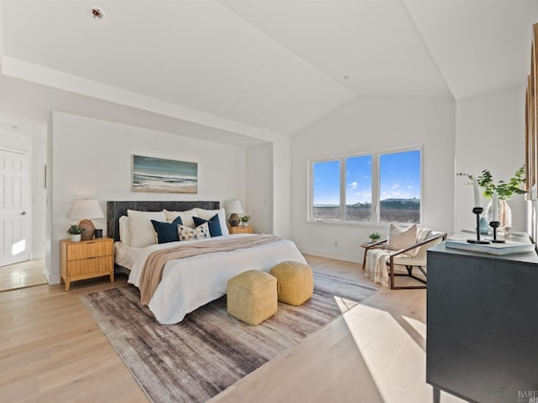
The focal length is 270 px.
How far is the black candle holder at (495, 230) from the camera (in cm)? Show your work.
Opposite edges: (495, 220), (498, 243)
True size ≈ 12.9 cm
Apparent size = √((498 - 495)² + (243 - 220)²) = 23 px
Depth = focal length · true size / apparent size = 270 · 12.9 / 23 = 151.4 cm
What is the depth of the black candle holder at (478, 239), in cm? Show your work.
Opposite edges: (474, 206), (481, 244)
True size ≈ 21.5 cm
Apparent size = √((481 - 474)² + (244 - 206)²) = 39 px
Depth = focal length · true size / apparent size = 270 · 21.5 / 39 = 148.8 cm
